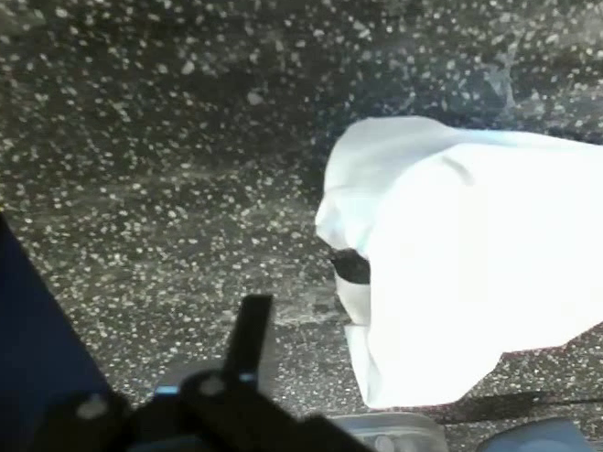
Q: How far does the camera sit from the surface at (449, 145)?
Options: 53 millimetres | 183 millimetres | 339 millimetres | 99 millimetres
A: 183 millimetres
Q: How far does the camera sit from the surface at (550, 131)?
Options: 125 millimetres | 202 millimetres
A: 202 millimetres
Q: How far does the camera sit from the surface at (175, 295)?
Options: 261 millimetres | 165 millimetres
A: 261 millimetres
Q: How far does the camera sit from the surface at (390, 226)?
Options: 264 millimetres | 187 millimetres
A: 187 millimetres
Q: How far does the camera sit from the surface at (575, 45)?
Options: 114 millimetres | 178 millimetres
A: 178 millimetres
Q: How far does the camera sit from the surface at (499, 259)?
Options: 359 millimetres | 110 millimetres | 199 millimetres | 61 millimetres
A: 199 millimetres
